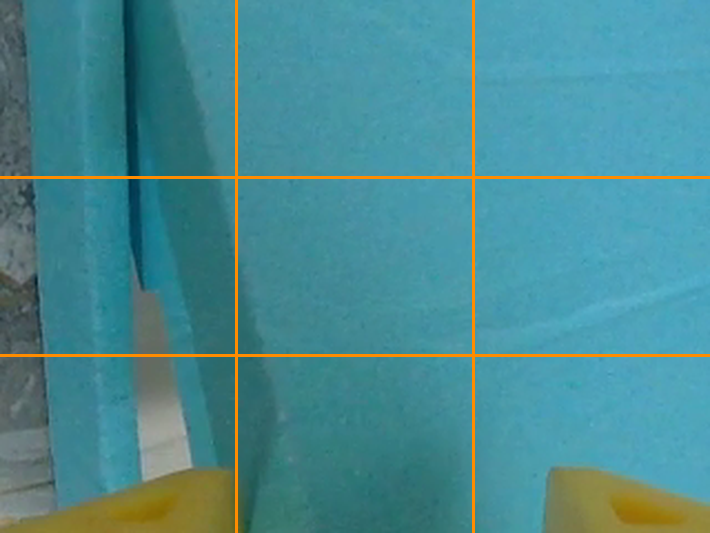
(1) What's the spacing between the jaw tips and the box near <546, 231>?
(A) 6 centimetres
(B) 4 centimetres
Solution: (B)
